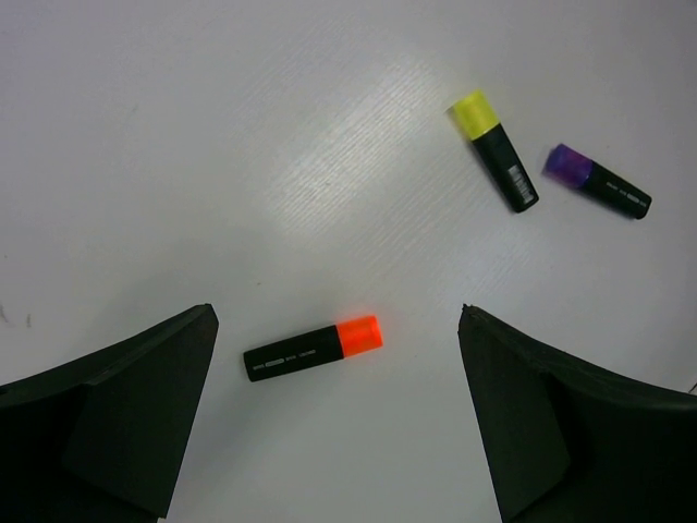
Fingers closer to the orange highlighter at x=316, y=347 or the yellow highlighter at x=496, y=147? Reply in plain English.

The hand is nearer to either the yellow highlighter at x=496, y=147 or the orange highlighter at x=316, y=347, and that one is the orange highlighter.

